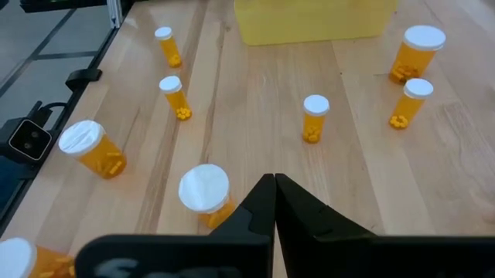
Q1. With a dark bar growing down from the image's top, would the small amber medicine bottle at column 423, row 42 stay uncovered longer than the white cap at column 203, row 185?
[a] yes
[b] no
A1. b

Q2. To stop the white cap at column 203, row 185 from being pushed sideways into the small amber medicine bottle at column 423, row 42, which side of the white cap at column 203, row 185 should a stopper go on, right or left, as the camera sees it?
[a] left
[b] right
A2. b

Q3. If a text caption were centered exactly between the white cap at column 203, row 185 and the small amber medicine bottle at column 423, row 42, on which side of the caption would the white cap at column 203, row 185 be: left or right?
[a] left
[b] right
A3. a

